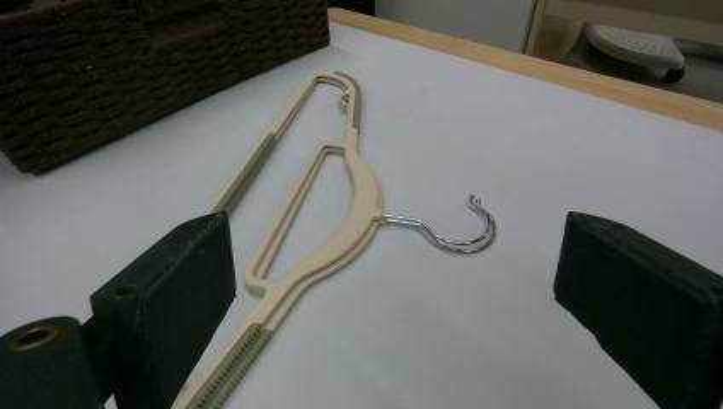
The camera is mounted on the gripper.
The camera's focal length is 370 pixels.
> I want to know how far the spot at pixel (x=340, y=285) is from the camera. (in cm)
Looks like 23.7 centimeters.
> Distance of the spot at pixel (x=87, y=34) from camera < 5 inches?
No
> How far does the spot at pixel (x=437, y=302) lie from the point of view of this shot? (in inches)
Roughly 8.8 inches from the viewpoint.
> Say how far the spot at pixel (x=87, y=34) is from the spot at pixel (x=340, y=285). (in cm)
Somewhere around 30.6 centimeters.
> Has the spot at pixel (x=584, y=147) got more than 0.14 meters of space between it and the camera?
Yes
